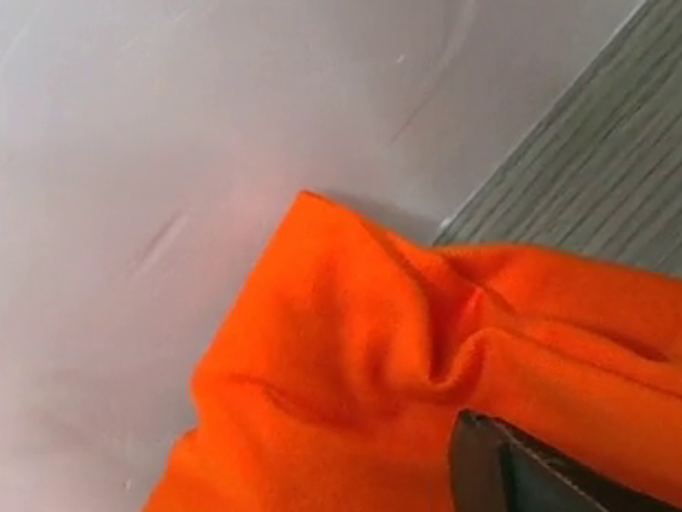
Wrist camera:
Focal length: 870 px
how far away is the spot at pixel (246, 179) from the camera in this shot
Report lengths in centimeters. 15.9 cm
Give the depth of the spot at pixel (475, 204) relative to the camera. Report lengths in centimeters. 18.4 cm
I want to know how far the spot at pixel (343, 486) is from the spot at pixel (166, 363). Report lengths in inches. 1.9 in
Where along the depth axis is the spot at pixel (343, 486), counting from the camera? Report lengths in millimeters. 145 mm
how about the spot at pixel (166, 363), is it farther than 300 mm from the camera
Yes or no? no
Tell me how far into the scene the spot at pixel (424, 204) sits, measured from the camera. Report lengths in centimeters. 18.2 cm
